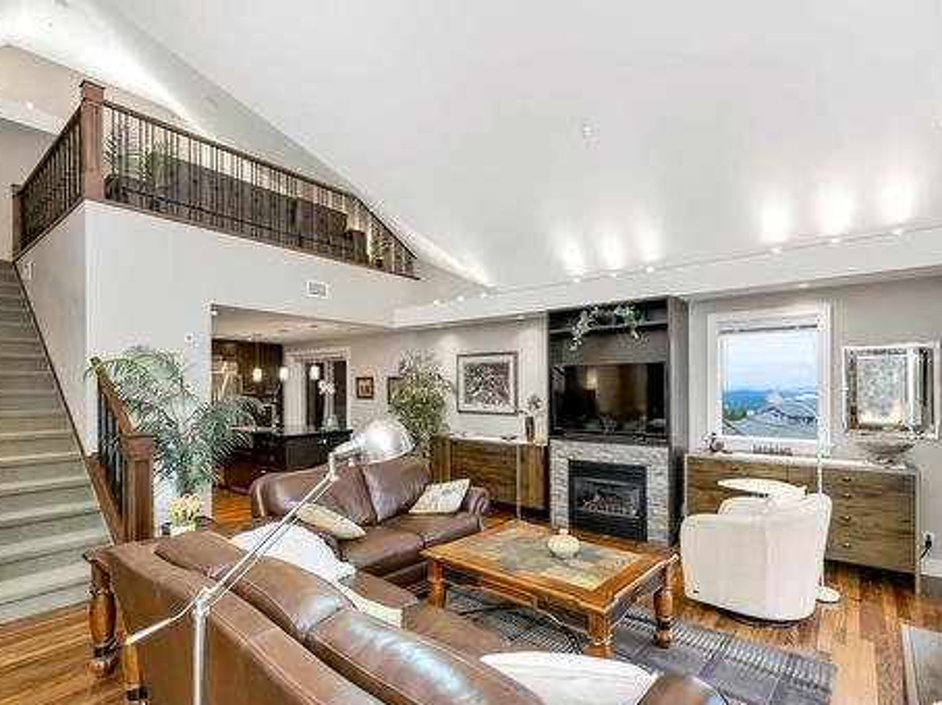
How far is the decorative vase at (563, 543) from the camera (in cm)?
280.9
